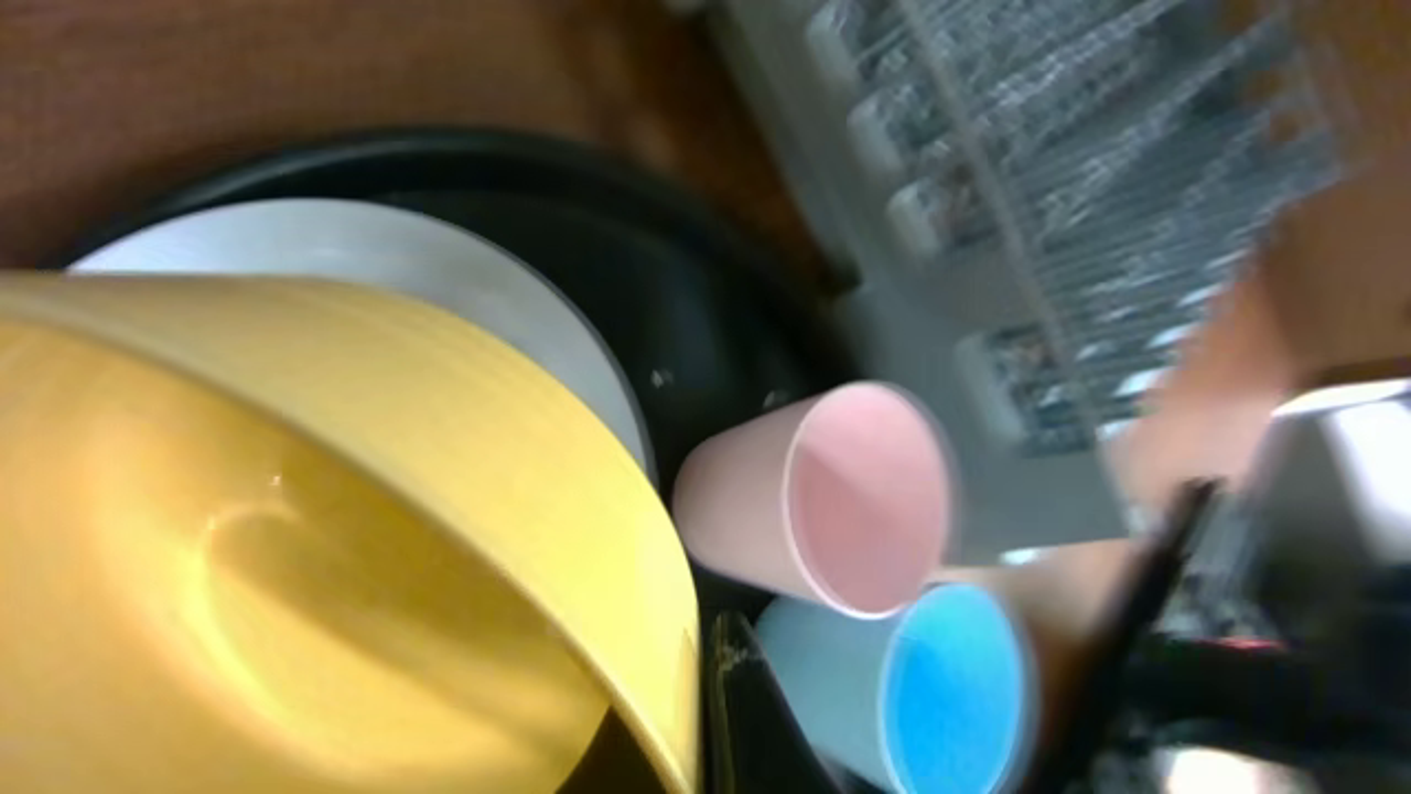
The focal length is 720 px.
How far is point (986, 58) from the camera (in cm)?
45.9
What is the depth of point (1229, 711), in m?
0.404
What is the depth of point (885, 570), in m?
0.252
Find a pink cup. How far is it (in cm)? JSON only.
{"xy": [849, 497], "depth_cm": 27.2}
